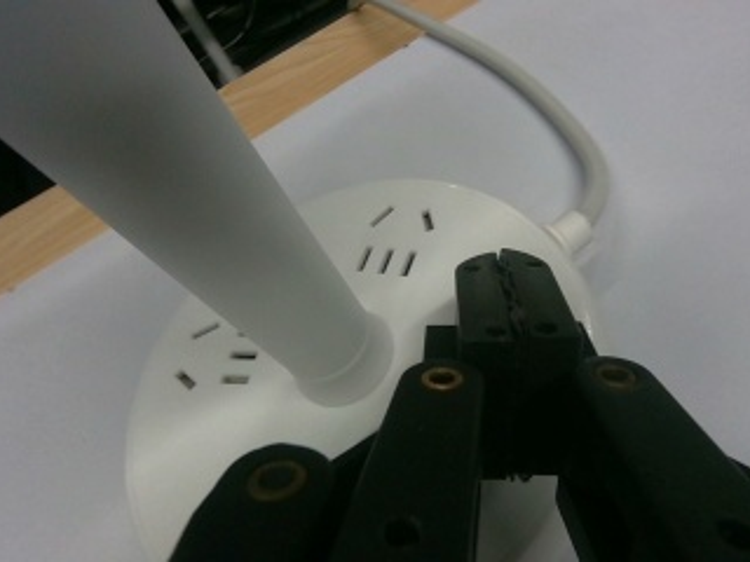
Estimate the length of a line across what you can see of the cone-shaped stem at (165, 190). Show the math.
True size ≈ 2.2 cm
Endpoints: (126, 238), (231, 112)
Size in the image = √((231 − 126)² + (238 − 112)²) = 164 px
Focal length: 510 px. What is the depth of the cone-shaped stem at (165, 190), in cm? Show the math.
Depth = focal length × true size / size in the image = 510 × 2.2 / 164 = 6.8 cm
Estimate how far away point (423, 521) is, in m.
0.05
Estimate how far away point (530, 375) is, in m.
0.08
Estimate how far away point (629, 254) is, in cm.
15.0
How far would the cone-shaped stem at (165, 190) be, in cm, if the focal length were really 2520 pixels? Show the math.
Depth = focal length × true size / size in the image = 2520 × 2.2 / 164 = 33.8 cm
